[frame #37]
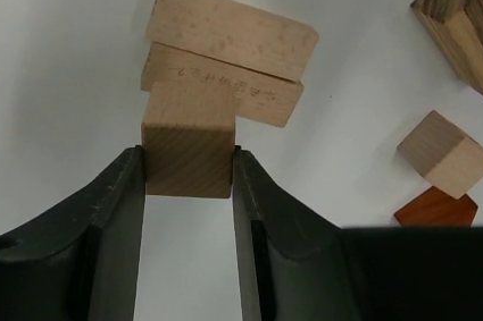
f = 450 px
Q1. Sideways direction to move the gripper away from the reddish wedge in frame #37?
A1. left

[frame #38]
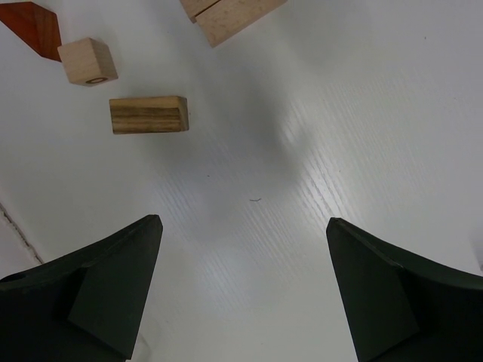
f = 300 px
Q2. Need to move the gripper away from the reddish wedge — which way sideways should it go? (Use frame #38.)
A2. right

